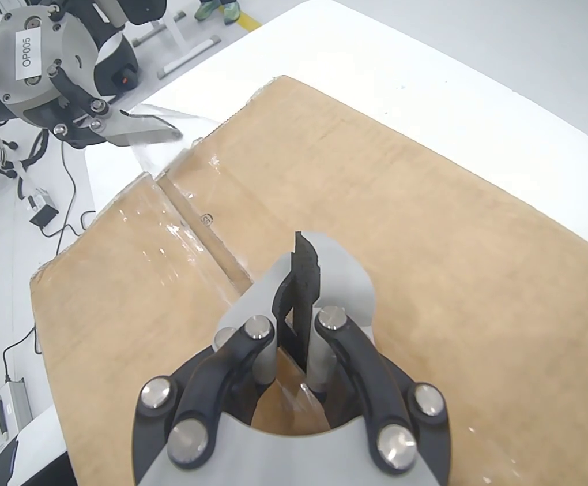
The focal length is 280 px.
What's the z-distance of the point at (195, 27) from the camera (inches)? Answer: 75.2
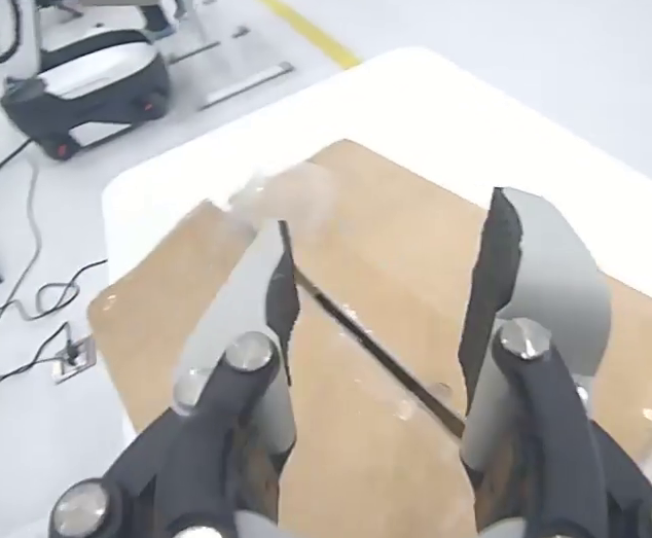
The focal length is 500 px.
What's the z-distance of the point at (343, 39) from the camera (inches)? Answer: 89.6
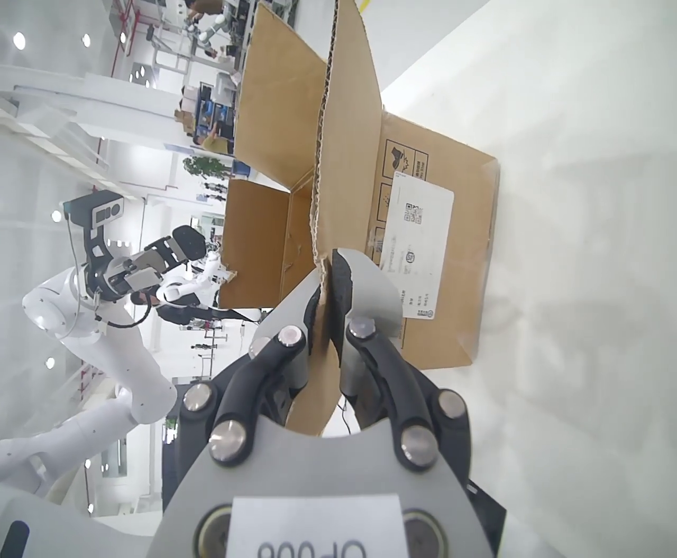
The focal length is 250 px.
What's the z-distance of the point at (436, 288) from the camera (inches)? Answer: 9.9
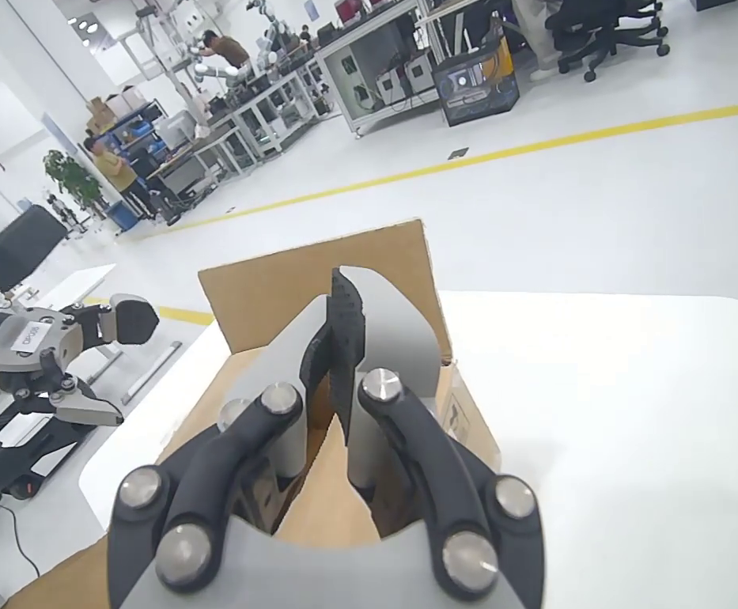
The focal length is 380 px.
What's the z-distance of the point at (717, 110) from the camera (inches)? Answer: 64.9
